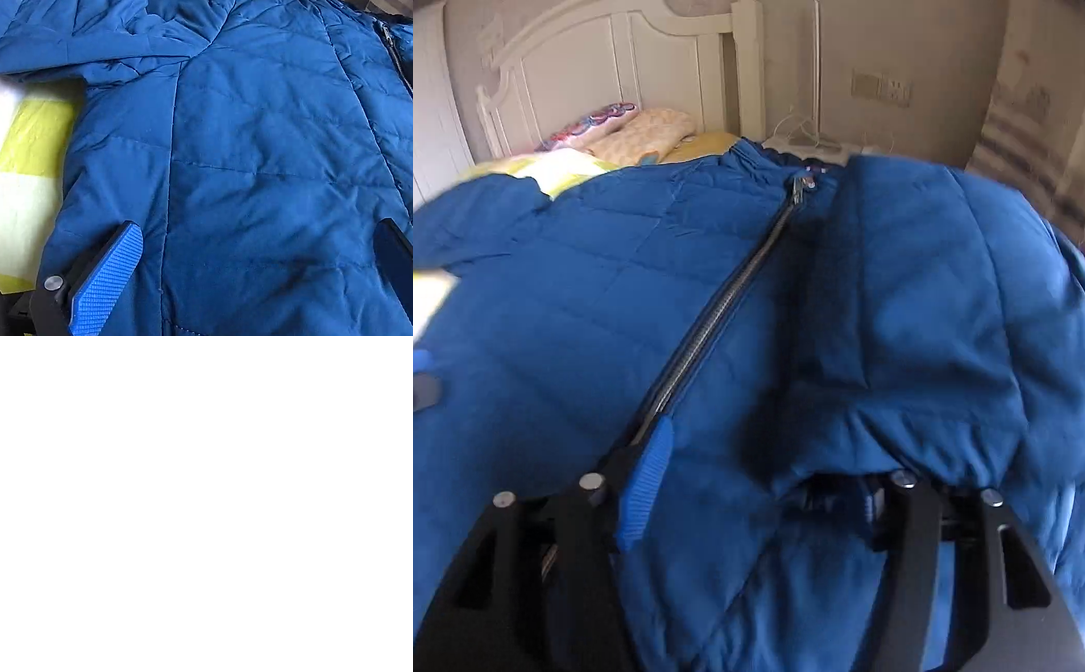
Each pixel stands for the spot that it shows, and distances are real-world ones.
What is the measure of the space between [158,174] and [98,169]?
1.21 inches

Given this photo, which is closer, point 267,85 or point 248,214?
point 248,214

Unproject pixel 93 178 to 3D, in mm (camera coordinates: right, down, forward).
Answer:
(-55, 6, 130)

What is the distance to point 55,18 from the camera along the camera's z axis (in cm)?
15.7

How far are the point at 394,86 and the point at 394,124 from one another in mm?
65

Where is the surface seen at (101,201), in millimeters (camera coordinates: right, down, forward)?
(-50, 16, 125)

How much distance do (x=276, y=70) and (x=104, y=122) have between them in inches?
5.26

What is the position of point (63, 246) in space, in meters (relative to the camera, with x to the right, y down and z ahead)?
(-0.063, 0.034, 0.108)

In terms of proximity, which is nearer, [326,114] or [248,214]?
[248,214]

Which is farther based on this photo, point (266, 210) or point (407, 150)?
point (407, 150)

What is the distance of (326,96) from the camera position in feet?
0.646

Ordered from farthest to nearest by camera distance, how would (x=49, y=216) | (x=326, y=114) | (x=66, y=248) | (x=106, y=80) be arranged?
(x=326, y=114) → (x=106, y=80) → (x=49, y=216) → (x=66, y=248)

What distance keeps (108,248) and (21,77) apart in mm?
129

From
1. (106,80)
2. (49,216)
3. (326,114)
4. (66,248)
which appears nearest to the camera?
(66,248)

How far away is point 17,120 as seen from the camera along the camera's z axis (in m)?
0.149

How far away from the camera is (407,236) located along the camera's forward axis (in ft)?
0.443

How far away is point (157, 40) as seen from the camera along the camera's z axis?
18.4cm

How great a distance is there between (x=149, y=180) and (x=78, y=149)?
0.042 m

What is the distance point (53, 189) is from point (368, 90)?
0.252m

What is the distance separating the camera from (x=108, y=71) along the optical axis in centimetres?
15.7

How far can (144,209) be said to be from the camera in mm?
130

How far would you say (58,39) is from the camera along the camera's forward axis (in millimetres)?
150

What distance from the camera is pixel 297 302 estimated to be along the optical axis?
0.365 ft
